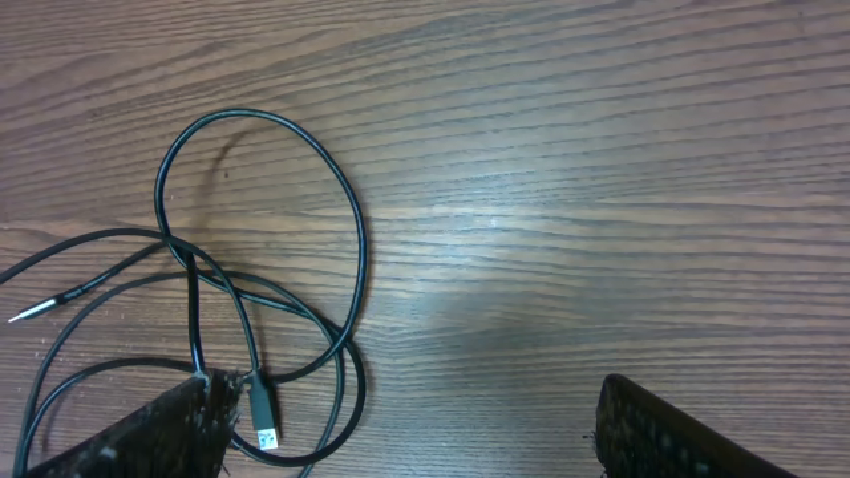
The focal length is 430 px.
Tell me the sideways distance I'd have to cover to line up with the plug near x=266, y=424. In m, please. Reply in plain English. The lateral move that lines the hand up with the plug near x=266, y=424 is 0.096 metres left.
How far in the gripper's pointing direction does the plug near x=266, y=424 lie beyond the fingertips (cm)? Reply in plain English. For the fingertips to be even with the plug near x=266, y=424, the arm must advance 11.9 centimetres.
